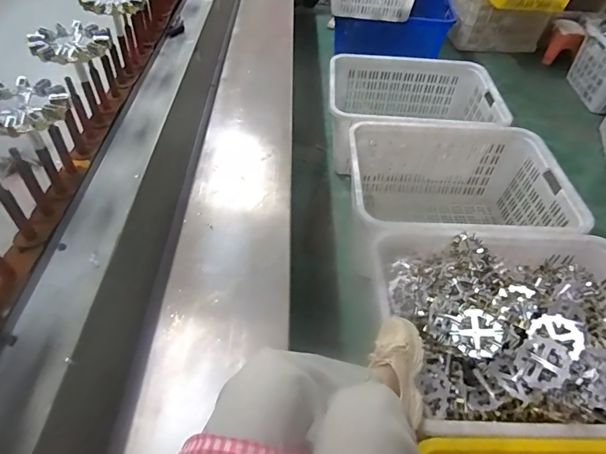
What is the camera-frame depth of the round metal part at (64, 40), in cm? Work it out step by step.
Opposite edges: (27, 47), (111, 36)
Physical size across the view ≈ 15.4 cm
Size in pixels = √((111 − 27)² + (47 − 36)²) = 85 px
Focal length ≈ 390 px
Depth = focal length × physical size ÷ size in pixels = 390 × 15.4 ÷ 85 = 70.7 cm
